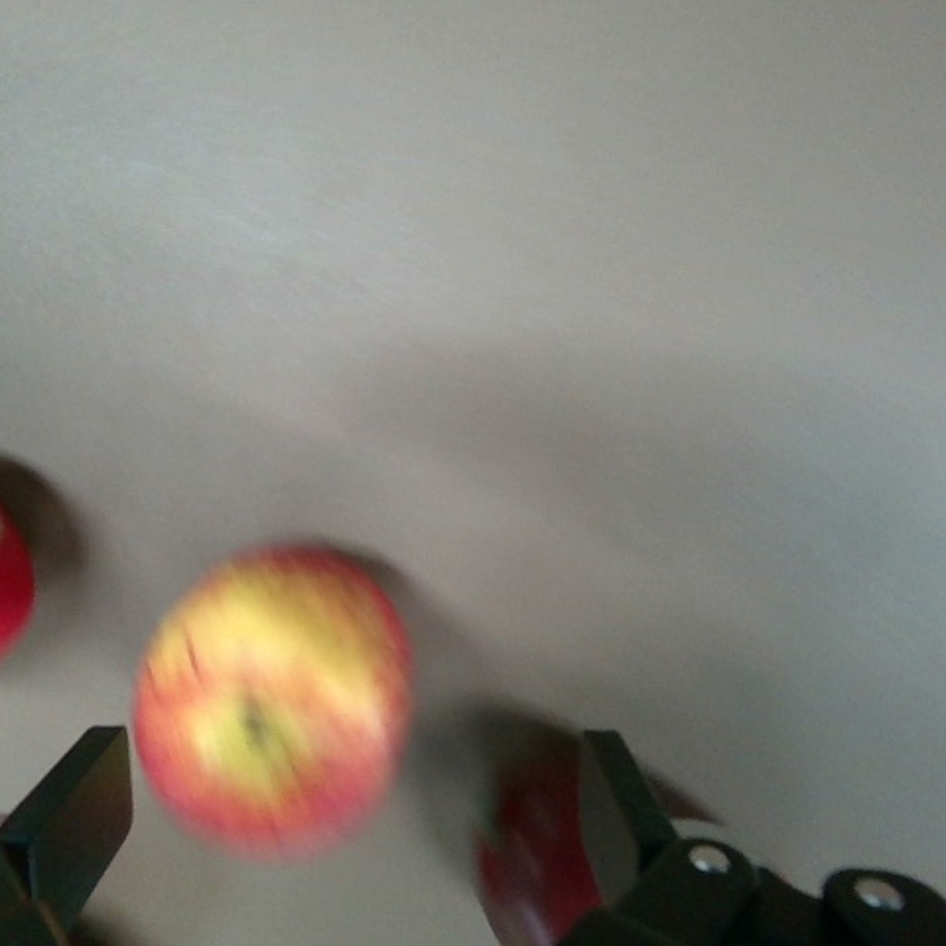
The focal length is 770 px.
end effector line-up move for the apple near <274, 696> = 20 mm to the left and 10 mm up
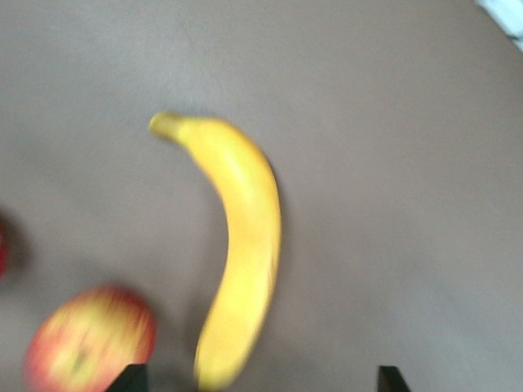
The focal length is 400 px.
end effector line-up move for the banana near <245, 233> = 16 mm to the left and 57 mm up
